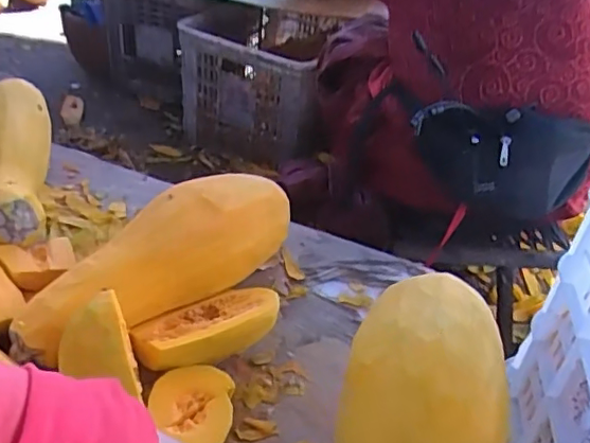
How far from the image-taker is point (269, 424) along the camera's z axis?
58.0 cm

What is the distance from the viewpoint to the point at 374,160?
1.017 m

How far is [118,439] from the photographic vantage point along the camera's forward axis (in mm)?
289

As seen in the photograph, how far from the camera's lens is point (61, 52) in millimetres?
1580

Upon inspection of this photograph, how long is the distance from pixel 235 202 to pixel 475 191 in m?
0.373

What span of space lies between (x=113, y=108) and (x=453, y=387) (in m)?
1.231

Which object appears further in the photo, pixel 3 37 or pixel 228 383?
pixel 3 37

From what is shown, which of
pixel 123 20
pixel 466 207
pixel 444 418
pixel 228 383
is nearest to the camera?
pixel 444 418

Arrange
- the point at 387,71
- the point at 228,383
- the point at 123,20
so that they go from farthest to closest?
the point at 123,20
the point at 387,71
the point at 228,383

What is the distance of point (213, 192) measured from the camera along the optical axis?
64.7 cm

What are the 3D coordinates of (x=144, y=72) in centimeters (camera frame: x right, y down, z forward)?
(-37.8, -37.4, 150.0)

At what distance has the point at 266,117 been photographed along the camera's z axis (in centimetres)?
132.3

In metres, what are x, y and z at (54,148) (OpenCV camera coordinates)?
(-0.354, -0.107, 0.871)

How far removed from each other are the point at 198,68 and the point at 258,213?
770mm

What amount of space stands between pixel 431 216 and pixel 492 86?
216 millimetres

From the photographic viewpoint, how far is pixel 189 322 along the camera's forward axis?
61.5cm

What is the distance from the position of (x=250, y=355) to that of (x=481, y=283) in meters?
0.693

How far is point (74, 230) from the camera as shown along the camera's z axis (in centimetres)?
74.4

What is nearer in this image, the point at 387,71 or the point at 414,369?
the point at 414,369

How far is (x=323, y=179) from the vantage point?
1.191 m

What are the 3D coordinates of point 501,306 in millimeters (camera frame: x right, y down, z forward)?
(365, 151, 1092)

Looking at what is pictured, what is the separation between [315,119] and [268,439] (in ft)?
2.536

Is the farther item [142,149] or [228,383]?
[142,149]
